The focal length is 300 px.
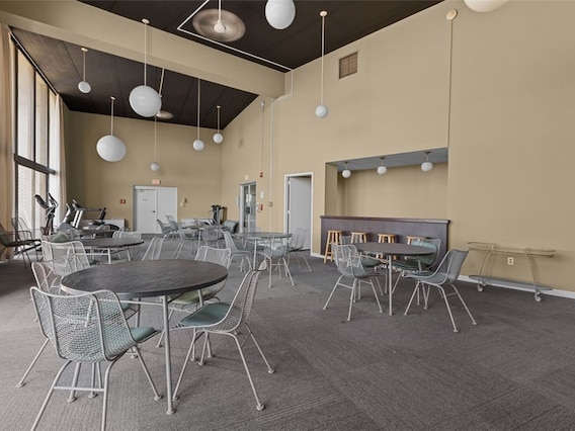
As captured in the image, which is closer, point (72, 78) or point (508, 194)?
point (508, 194)

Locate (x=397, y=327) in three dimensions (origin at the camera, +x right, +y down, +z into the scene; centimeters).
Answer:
(113, 116, 315)

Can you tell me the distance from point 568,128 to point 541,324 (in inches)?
111

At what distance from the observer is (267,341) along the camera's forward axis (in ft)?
8.97

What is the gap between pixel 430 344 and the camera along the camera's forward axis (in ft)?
9.08

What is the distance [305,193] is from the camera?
28.0 ft

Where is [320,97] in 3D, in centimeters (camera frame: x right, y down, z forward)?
(80, -291, 742)

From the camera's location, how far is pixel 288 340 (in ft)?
9.08

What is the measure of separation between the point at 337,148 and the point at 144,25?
4.64 metres

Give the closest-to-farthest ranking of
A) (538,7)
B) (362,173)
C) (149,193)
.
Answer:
(538,7) → (362,173) → (149,193)

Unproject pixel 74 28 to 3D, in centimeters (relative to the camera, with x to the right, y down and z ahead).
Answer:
(-357, -313, 484)

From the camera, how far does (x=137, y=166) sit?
1124 cm

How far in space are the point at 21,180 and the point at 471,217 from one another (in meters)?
9.61

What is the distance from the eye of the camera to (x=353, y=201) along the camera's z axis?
8855 millimetres

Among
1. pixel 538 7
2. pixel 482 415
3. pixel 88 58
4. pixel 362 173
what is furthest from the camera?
pixel 362 173

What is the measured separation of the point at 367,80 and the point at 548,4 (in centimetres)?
288

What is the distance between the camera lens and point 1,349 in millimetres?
2419

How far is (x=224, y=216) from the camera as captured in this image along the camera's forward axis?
12.3 m

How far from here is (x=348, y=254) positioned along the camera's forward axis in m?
3.62

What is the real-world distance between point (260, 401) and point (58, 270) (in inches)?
93.8

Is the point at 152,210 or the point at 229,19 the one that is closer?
the point at 229,19

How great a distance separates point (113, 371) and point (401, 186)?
731cm

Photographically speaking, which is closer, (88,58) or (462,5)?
(462,5)
